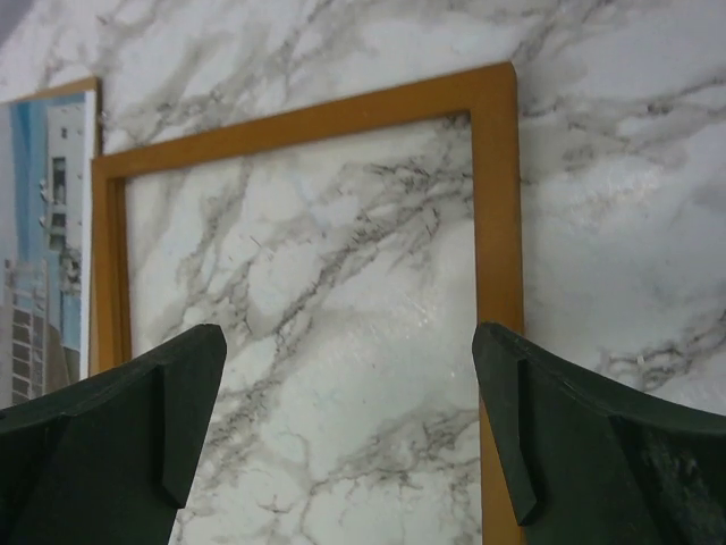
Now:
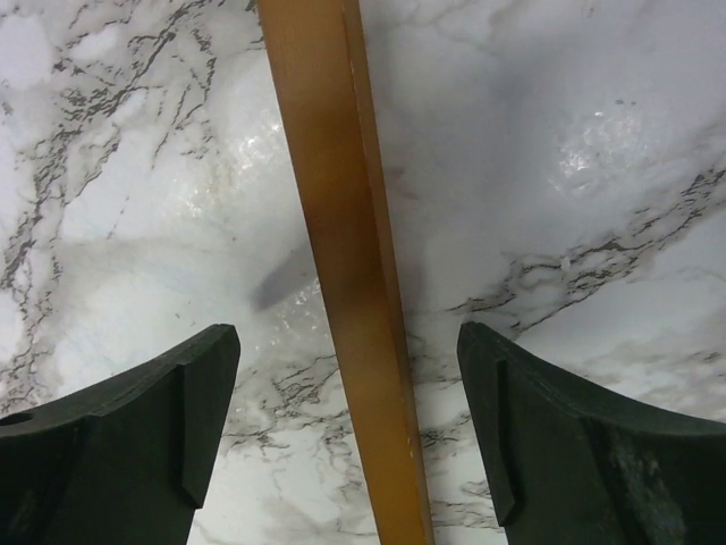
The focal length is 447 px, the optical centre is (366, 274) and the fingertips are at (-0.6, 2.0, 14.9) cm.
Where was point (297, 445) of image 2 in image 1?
[428, 488]
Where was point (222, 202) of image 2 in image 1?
[424, 295]
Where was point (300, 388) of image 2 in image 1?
[442, 435]
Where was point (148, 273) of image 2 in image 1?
[365, 334]
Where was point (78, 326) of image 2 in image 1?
[307, 365]
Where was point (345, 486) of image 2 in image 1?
[459, 538]
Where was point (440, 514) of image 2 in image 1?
out of view
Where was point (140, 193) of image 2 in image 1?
[377, 285]
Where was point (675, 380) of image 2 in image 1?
out of view
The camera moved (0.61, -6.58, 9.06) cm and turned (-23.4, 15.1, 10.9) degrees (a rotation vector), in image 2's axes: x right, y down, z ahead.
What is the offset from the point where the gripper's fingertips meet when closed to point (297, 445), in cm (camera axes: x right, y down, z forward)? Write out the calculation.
In image 1: (428, 488)
Lens distortion: small
With the camera's turn undone = (428, 488) rotated by (23.4, -15.1, -10.9) degrees = (327, 287)
Shift in y = 287 - 445 = -158 px
Pixels from centre = 287 - 274 = 13 px
Depth = (focal length * move down - pixels from centre * move ahead) / shift = (447 * (-6.58) - 13 * 9.06) / (-158) = (-2941.26 - 117.78) / (-158) = -3059.04 / (-158) = 19.4 cm
Right of the camera = (x - centre x) * depth / focal length = (297 - 366) * 19.4 / 447 = -3.0 cm
Down from the camera = (y - centre y) * depth / focal length = (445 - 274) * 19.4 / 447 = 7.4 cm
From the fingertips = (right, down, depth) - fingertips = (-3.0, 7.4, 19.4) - (-0.6, 2.0, 14.9) = (-2.4, 5.4, 4.5) cm
If I closed now, would that point be between the fingertips? no
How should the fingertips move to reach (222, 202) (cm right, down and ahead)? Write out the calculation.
In image 1: (424, 295)
Lens distortion: small
With the camera's turn undone = (424, 295) rotated by (23.4, -15.1, -10.9) degrees = (289, 104)
Shift in y = 104 - 202 = -98 px
Pixels from centre = 104 - 274 = -170 px
Depth = (focal length * move down - pixels from centre * move ahead) / shift = (447 * (-6.58) - (-170) * 9.06) / (-98) = (-2941.26 - (-1540.2)) / (-98) = -1401.06 / (-98) = 14.3 cm
Right of the camera = (x - centre x) * depth / focal length = (222 - 366) * 14.3 / 447 = -4.6 cm
Down from the camera = (y - centre y) * depth / focal length = (202 - 274) * 14.3 / 447 = -2.3 cm
From the fingertips = (right, down, depth) - fingertips = (-4.6, -2.3, 14.3) - (-0.6, 2.0, 14.9) = (-4.0, -4.3, -0.6) cm
If I closed now, would that point be between the fingertips? no
